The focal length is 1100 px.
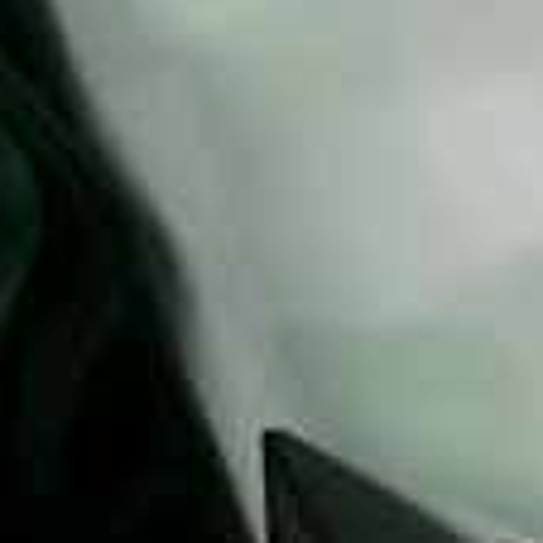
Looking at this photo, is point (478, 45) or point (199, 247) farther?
point (199, 247)

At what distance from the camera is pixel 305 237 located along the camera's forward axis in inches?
6.24

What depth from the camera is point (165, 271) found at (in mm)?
188

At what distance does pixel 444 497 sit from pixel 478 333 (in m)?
0.030

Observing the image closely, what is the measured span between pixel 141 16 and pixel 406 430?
0.236ft

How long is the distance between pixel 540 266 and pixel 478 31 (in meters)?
0.028

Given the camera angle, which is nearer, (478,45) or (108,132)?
(478,45)

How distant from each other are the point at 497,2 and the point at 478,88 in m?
0.010

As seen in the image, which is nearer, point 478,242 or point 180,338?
point 478,242

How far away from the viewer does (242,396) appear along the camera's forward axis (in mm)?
186

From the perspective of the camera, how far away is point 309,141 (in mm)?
150

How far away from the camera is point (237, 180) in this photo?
164 millimetres

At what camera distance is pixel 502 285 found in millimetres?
138

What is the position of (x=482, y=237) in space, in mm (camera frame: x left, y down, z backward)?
(-25, -4, -137)

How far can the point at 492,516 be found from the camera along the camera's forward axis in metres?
0.156

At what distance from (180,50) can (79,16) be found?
2.4 cm

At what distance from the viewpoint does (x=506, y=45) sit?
12.3 cm

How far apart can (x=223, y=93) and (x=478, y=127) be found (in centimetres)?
4.2

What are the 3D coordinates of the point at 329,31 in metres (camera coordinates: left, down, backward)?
(-0.007, -0.030, -0.140)

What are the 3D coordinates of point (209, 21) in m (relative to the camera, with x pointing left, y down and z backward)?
(0.009, -0.035, -0.155)

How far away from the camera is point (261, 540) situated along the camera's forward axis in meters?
0.195
